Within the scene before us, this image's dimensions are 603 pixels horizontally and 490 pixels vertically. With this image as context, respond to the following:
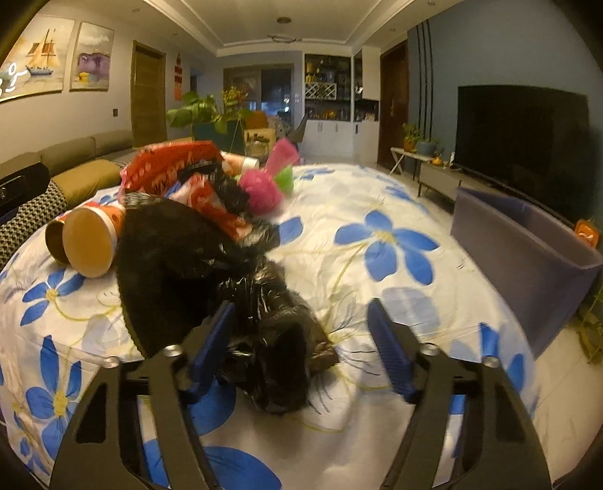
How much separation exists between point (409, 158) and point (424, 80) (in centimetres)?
119.2

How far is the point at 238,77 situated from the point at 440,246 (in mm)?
5534

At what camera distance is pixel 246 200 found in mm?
225

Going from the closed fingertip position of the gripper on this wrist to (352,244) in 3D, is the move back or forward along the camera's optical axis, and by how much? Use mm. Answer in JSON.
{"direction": "forward", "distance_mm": 72}

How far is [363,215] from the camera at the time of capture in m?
0.241

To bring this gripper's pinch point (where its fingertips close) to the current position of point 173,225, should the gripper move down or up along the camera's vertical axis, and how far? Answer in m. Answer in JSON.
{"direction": "up", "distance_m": 0.047}

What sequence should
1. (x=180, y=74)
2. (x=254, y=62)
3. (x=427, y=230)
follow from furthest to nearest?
(x=254, y=62), (x=180, y=74), (x=427, y=230)

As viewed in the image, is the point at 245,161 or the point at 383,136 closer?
the point at 245,161

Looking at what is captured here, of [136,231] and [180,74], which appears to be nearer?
[136,231]

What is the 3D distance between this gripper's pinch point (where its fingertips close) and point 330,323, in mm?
26

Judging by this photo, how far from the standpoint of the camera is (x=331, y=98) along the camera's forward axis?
13.978 ft

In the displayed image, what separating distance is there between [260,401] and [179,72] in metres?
4.729

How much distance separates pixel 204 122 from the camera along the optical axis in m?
0.602

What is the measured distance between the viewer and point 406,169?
9.964 feet

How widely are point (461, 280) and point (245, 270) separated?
0.175 m

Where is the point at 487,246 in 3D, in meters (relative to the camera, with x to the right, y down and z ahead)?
(0.222, -0.001, 0.211)

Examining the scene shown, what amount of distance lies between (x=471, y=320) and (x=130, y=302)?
0.218 metres

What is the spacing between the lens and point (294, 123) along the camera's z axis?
457.1cm

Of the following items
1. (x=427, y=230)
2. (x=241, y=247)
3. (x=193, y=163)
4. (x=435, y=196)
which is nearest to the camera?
(x=241, y=247)

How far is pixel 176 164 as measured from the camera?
0.789 ft

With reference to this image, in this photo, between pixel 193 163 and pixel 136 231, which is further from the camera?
pixel 193 163

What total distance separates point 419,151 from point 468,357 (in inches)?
109.47

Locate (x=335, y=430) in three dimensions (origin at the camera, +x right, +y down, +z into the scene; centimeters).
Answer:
(1.9, 9.9, 9.6)

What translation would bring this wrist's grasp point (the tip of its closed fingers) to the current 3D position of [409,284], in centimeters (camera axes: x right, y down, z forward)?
(8.0, -0.8, 3.1)

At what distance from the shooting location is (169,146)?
228 mm

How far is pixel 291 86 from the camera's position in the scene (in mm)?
4167

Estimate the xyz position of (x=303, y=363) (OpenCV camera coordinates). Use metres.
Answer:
(0.001, 0.047, 0.087)
